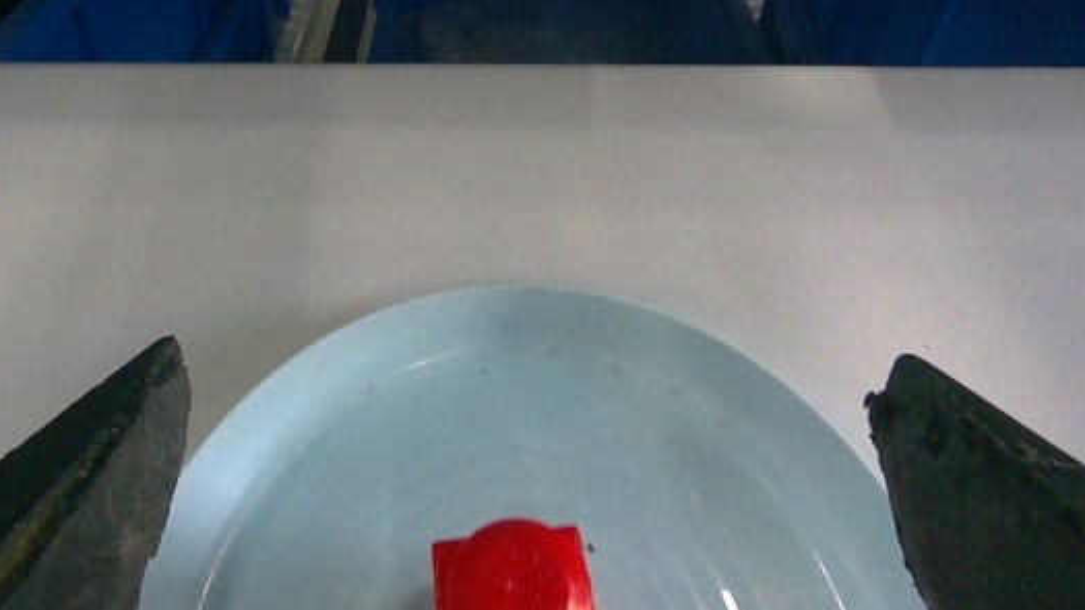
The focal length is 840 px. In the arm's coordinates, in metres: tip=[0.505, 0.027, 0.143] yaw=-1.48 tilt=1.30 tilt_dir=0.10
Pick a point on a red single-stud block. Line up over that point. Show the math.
Red single-stud block: pixel (519, 604)
Going straight down, the gripper lands at: (517, 562)
Gap right in the picture ≈ 0.000 m
Gap up in the picture ≈ -0.006 m
Picture right, in the arm's axes = (cos(yaw), sin(yaw)) = (cos(-1.48), sin(-1.48)) = (0.091, -0.996)
Picture up, in the arm's axes = (-sin(yaw), cos(yaw)) = (0.996, 0.091)
Move = gap right × picture right + gap up × picture up = 0.000 × (0.091, -0.996) + (-0.006) × (0.996, 0.091) = (-0.006, -0.001) m
Target = tip + move = (0.505, 0.027) + (-0.006, -0.001) = (0.499, 0.026) m
Distance to move = √((-0.006)² + (-0.001)²) = 0.006 m
Lined up before moving (within 0.02 m)? 0.006 < 0.02, so yes
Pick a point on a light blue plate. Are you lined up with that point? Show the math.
Light blue plate: pixel (463, 414)
Going straight down, the gripper lands at: (517, 562)
Gap right in the picture ≈ -0.011 m
Gap up in the picture ≈ 0.058 m
Picture right, in the arm's axes = (cos(yaw), sin(yaw)) = (cos(-1.48), sin(-1.48)) = (0.091, -0.996)
Picture up, in the arm's axes = (-sin(yaw), cos(yaw)) = (0.996, 0.091)
Move = gap right × picture right + gap up × picture up = -0.011 × (0.091, -0.996) + 0.058 × (0.996, 0.091) = (0.057, 0.016) m
Target = tip + move = (0.505, 0.027) + (0.057, 0.016) = (0.562, 0.043) m
Distance to move = √(0.057² + 0.016²) = 0.059 m
Lined up (within 0.02 m)? 0.059 ≥ 0.02, so no
